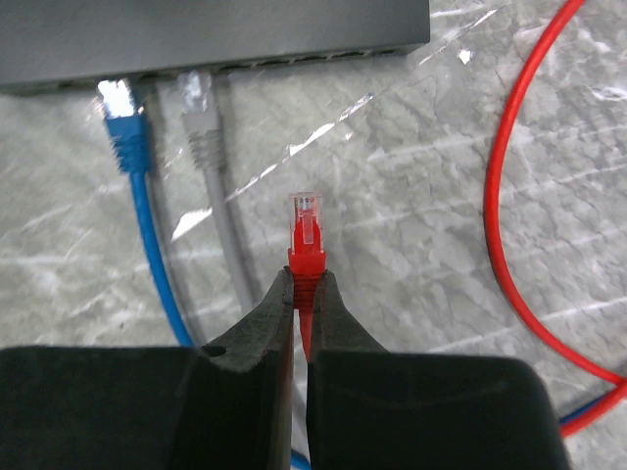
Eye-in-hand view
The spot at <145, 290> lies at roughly 18 cm from the camera.
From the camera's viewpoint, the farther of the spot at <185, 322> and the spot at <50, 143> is the spot at <185, 322>.
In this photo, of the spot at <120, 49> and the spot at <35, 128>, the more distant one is the spot at <35, 128>.
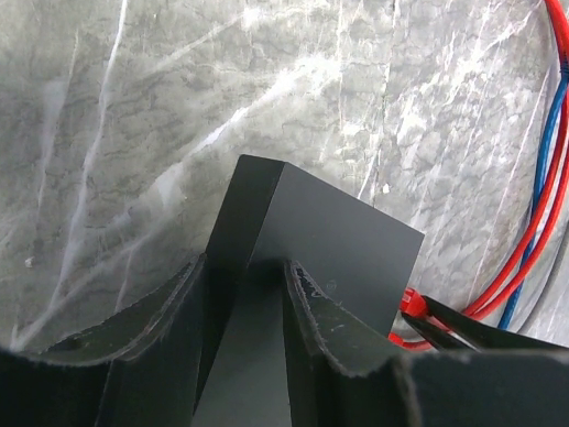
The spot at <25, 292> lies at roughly 12 cm from the camera.
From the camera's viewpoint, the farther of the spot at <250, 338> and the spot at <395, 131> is the spot at <395, 131>.
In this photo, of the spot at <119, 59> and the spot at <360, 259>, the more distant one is the spot at <360, 259>.
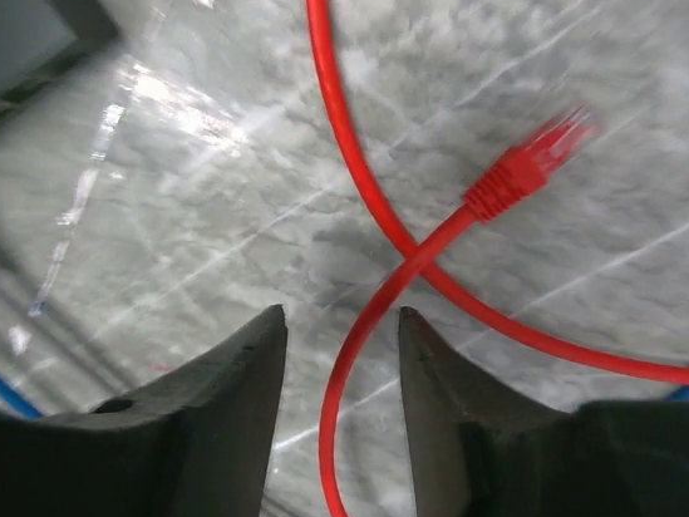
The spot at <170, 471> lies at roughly 6 cm from the camera.
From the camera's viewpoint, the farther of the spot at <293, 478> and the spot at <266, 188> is the spot at <293, 478>.
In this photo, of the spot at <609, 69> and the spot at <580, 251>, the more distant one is the spot at <580, 251>.
